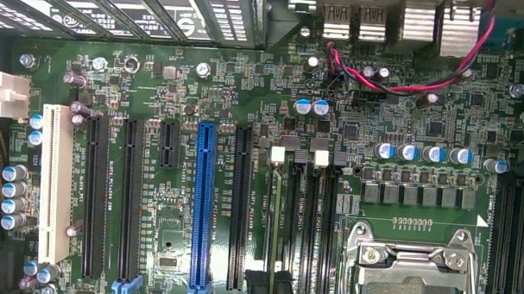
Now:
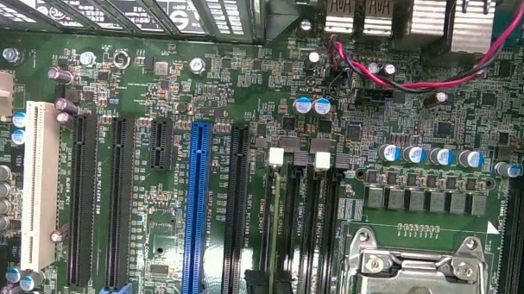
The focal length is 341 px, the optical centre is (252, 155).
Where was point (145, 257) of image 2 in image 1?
[154, 251]
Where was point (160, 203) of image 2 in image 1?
[168, 199]
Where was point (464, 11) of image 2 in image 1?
[451, 19]
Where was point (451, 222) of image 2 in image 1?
[442, 216]
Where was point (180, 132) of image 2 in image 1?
[188, 132]
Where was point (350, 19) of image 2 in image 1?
[347, 26]
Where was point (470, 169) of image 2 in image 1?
[461, 166]
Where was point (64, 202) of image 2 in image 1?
[77, 199]
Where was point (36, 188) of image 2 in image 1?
[53, 186]
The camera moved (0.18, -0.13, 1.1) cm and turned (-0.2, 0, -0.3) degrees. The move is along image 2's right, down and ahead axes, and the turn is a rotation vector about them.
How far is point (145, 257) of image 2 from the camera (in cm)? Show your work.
Match in image 1: (154, 251)
Lens distortion: small
Without the rotation = (154, 251) rotated by (0.2, 0, 0.3) degrees = (154, 249)
Parallax in x = 154 - 145 = 9 px, too small to triangulate
Depth by eye ≈ 18.3 cm
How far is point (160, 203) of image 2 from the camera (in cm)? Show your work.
Match in image 1: (168, 199)
Lens distortion: small
Without the rotation = (168, 199) rotated by (0.2, 0, 0.3) degrees = (168, 197)
Parallax in x = 168 - 160 = 8 px, too small to triangulate
Depth by eye ≈ 18.1 cm
